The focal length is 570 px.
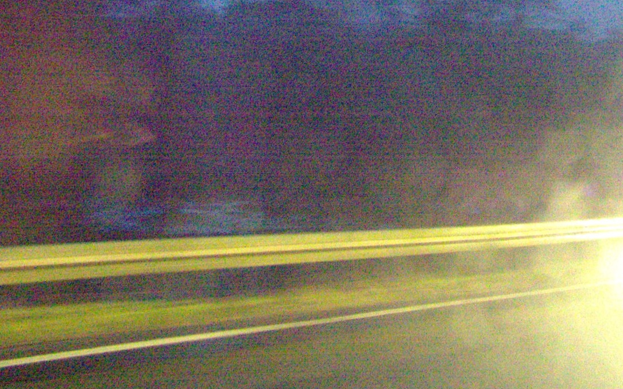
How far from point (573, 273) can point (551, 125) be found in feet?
118

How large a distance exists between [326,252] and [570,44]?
44.3 meters

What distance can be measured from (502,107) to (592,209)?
32791 millimetres

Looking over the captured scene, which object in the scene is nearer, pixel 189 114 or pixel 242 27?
pixel 242 27

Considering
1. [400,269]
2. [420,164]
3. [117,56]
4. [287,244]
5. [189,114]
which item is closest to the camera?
[287,244]

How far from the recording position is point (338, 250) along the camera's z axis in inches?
250

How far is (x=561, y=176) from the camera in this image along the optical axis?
3890 cm

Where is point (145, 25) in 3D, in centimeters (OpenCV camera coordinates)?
(-812, -805, 2891)

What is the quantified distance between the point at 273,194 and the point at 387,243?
27765 millimetres

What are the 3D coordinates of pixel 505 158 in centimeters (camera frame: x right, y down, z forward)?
(1551, -273, 4379)

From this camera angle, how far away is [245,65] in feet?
86.1

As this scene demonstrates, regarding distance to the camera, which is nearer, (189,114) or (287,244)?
(287,244)

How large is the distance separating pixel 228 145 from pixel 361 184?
7644 mm

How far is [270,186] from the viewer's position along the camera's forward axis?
3610cm

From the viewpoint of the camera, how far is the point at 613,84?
40546mm

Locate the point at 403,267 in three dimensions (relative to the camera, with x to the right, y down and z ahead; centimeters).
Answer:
(499, 378, 3049)

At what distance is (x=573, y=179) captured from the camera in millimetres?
38437

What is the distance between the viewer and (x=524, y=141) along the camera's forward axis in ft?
125

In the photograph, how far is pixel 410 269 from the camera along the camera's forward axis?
1145 inches

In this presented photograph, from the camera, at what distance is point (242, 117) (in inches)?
945

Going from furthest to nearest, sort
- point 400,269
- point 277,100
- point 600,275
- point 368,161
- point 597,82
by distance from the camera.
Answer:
1. point 597,82
2. point 400,269
3. point 277,100
4. point 368,161
5. point 600,275

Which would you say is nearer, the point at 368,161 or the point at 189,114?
the point at 368,161

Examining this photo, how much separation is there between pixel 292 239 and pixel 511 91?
1610 inches
